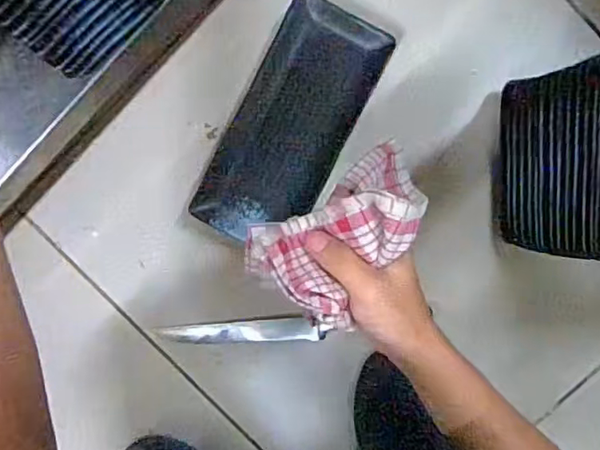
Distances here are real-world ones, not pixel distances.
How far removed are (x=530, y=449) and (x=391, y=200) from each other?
22.6 centimetres

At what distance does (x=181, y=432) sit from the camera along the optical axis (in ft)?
2.17

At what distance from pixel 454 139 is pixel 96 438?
53.1cm

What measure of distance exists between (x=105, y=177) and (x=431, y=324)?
0.42 meters

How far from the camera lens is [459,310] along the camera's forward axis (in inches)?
25.05

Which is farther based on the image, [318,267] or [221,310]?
[221,310]

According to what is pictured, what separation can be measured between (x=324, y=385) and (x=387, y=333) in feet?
0.95

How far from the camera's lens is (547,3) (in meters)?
0.55

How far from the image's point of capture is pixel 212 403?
0.67 m

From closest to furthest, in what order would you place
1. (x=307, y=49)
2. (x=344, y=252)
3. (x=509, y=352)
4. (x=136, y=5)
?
(x=344, y=252) → (x=136, y=5) → (x=307, y=49) → (x=509, y=352)

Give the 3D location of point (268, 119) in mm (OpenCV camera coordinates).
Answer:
(-32, -110, 583)

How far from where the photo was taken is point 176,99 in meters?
0.62

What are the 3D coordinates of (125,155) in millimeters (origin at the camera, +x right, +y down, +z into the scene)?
(-194, -77, 635)

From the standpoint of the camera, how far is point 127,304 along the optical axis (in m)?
0.65

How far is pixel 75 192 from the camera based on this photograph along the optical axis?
0.65 metres

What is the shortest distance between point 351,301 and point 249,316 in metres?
0.27

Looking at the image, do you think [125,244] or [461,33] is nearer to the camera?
[461,33]

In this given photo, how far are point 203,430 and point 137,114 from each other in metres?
0.37

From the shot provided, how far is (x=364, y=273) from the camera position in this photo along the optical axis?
0.38 meters

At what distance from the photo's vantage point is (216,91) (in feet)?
2.01

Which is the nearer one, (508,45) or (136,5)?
(136,5)

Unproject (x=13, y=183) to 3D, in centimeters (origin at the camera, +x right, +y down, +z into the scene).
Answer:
(-26.0, -3.7, 52.6)

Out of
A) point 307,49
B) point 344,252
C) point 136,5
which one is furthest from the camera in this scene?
point 307,49
